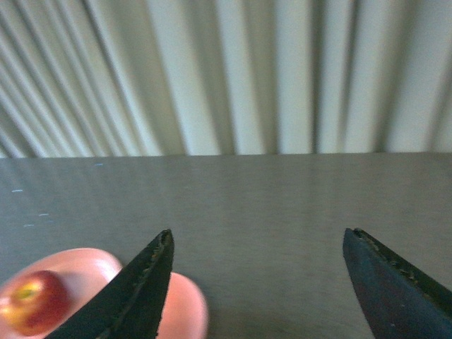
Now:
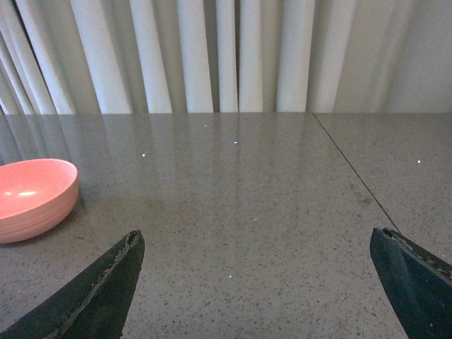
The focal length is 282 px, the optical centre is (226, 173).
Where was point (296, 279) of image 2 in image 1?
out of view
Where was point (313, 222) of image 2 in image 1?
out of view
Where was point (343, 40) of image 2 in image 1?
out of view
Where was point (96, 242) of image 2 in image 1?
out of view
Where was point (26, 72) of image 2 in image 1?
[118, 118]
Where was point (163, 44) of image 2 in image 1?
[257, 83]
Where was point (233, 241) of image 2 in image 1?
out of view
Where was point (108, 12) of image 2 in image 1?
[198, 53]
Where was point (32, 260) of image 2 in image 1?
out of view
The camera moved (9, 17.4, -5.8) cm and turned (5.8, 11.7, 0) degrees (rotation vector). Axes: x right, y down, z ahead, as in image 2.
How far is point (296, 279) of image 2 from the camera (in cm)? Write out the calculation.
Match in image 1: out of view, so can't triangulate
Depth: about 26.3 cm
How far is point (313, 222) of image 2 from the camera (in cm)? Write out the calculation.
Match in image 1: out of view, so can't triangulate
Depth: about 33.6 cm
